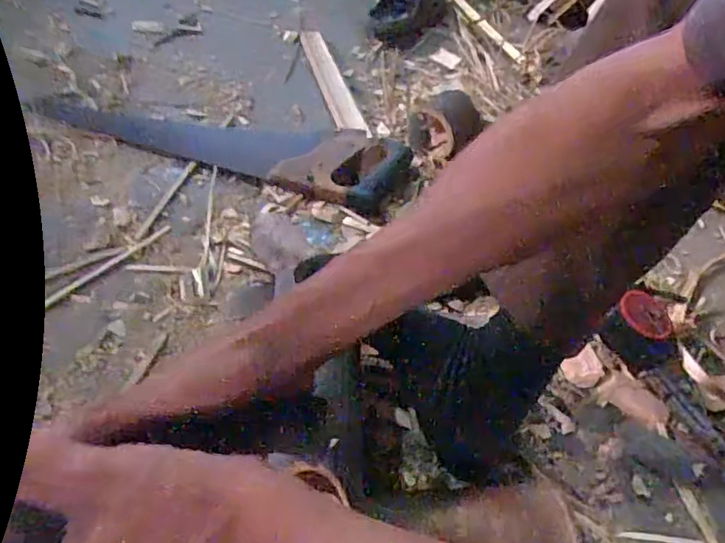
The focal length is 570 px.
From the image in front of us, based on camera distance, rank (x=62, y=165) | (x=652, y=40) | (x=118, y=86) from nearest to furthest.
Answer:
(x=652, y=40)
(x=62, y=165)
(x=118, y=86)

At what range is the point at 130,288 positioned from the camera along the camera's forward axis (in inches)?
22.92

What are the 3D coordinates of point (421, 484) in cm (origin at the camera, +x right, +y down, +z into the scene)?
(5.0, 18.2, 48.6)

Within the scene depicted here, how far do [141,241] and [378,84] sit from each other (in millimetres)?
478

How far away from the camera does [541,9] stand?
1.146 metres

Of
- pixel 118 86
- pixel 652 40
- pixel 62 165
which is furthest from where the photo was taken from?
pixel 118 86

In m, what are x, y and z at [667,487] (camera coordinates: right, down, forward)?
(0.268, 0.190, 0.501)

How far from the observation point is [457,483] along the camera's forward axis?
48.5 cm

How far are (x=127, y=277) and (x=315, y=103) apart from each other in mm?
472

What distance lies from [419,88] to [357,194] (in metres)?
0.295

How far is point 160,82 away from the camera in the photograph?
0.844 meters

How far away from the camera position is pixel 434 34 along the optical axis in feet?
3.362

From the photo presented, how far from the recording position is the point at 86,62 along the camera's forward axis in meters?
0.836

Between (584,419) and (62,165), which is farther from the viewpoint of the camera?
(62,165)

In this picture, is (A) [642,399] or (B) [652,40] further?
(A) [642,399]

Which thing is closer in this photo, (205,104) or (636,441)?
(636,441)

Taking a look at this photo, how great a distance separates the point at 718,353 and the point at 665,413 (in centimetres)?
12.0

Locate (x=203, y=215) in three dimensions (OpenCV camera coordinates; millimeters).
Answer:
(-184, -64, 661)

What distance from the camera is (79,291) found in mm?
568

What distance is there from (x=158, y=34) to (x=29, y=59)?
20.4cm

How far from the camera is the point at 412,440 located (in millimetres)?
495

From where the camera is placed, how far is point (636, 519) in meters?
0.480

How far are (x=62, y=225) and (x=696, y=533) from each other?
0.684 meters
